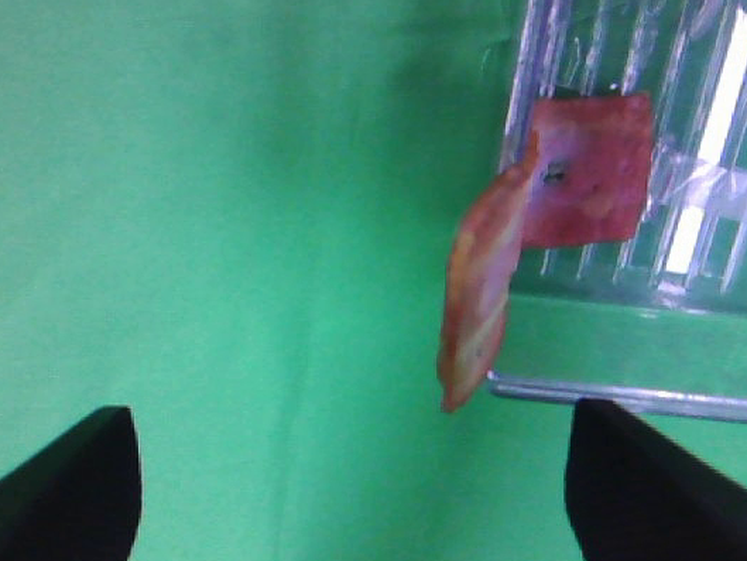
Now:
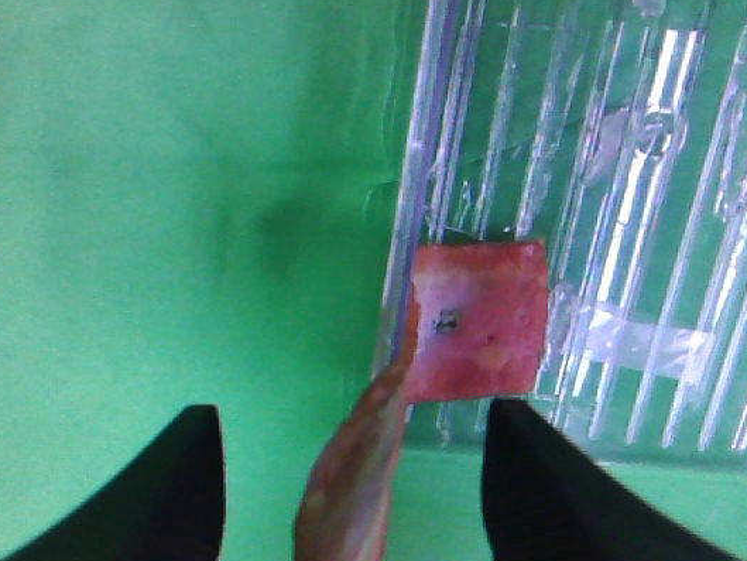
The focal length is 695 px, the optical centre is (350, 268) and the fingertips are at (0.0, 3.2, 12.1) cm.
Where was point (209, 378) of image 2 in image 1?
[342, 227]
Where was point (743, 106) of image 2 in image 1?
out of view
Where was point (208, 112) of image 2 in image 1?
out of view
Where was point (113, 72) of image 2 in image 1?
out of view
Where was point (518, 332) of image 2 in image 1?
[622, 182]
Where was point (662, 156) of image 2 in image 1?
out of view
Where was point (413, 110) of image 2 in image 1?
out of view
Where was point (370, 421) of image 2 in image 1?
[505, 196]
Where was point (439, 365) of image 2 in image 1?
[547, 214]
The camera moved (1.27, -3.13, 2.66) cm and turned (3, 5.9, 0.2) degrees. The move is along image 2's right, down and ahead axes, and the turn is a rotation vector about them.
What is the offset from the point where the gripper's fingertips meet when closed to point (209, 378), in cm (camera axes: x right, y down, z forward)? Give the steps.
Same point in image 1: (342, 227)
Lens distortion: small
Without the rotation = (342, 227) rotated by (-3, -5.9, -0.2) degrees = (270, 263)
Disparity in y = 263 − 378 = -115 px
Pixels from centre = 263 − 268 = -5 px
Depth = (focal length × move down − pixels from centre × move ahead) ÷ disparity = (695 × (-3.13) − (-5) × 2.66) ÷ (-115) = (-2175.35 − (-13.3)) ÷ (-115) = -2162.05 ÷ (-115) = 18.8 cm
Right of the camera = (x − centre x) × depth ÷ focal length = (209 − 350) × 18.8 ÷ 695 = -3.8 cm
Down from the camera = (y − centre y) × depth ÷ focal length = (378 − 268) × 18.8 ÷ 695 = 3.0 cm
From the fingertips = (right, down, depth) − fingertips = (-3.8, 3.0, 18.8) − (0.0, 3.2, 12.1) = (-3.8, -0.2, 6.7) cm
Between the fingers? no
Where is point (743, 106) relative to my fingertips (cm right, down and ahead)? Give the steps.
Same point in image 1: out of view, so can't triangulate
Estimated depth ≈ 17.3 cm
Right of the camera = (x − centre x) × depth ÷ focal length = (743 − 350) × 17.3 ÷ 695 = 9.8 cm
Down from the camera = (y − centre y) × depth ÷ focal length = (106 − 268) × 17.3 ÷ 695 = -4.0 cm
From the fingertips = (right, down, depth) − fingertips = (9.8, -4.0, 17.3) − (0.0, 3.2, 12.1) = (9.8, -7.2, 5.2) cm
Between the fingers? no
